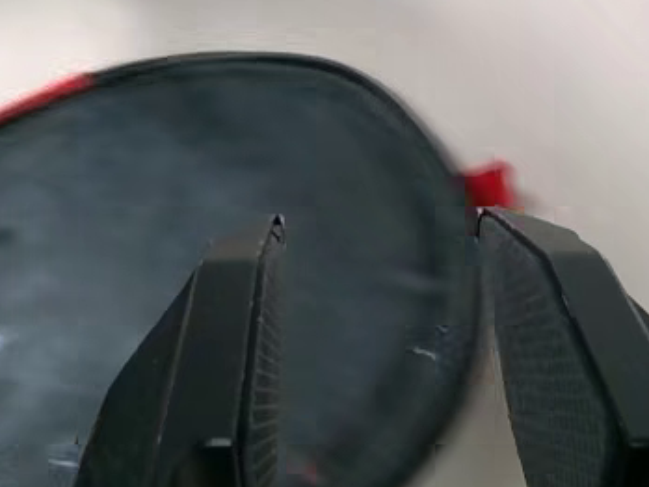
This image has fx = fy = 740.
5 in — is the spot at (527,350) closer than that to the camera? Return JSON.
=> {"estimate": true}
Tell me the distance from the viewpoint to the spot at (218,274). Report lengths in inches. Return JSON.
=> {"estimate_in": 3.1}
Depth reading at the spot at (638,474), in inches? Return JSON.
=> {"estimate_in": 2.5}
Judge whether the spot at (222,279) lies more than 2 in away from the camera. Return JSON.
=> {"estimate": true}
